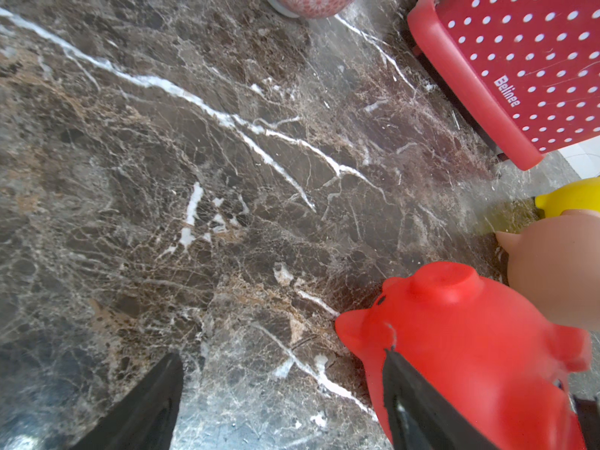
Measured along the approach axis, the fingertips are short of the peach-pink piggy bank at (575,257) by 147 mm.
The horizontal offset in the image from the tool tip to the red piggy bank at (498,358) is 97 mm right.
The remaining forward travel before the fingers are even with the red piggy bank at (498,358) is 13 mm.
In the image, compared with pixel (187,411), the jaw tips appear higher.
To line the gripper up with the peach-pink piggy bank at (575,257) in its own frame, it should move 293 mm right and 52 mm down.
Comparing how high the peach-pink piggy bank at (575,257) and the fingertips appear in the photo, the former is higher.
